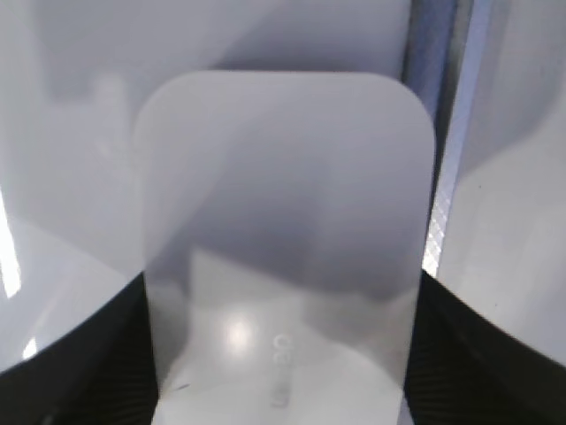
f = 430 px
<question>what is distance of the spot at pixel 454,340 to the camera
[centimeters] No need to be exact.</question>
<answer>8 centimeters</answer>
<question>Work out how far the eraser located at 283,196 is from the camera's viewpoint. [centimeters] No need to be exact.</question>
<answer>9 centimeters</answer>
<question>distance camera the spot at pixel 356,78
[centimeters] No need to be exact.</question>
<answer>9 centimeters</answer>
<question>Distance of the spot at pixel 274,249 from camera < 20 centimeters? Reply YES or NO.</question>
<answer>YES</answer>
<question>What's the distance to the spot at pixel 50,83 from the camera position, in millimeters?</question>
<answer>117 millimeters</answer>
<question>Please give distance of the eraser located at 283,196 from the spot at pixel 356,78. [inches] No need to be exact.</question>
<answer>1 inch</answer>
